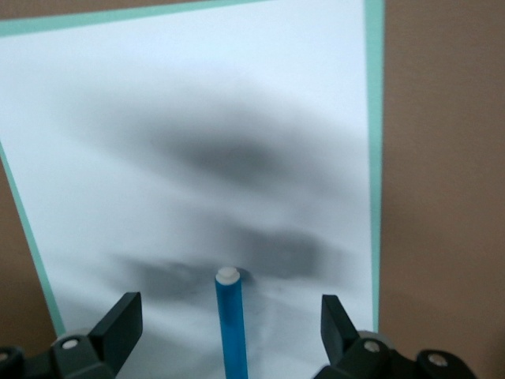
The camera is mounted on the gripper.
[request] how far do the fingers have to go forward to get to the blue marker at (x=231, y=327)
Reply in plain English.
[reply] Looks like 2.5 centimetres.
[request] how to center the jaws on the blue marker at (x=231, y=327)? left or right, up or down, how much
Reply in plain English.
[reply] Adjust 0.3 centimetres to the left and 2.9 centimetres down.
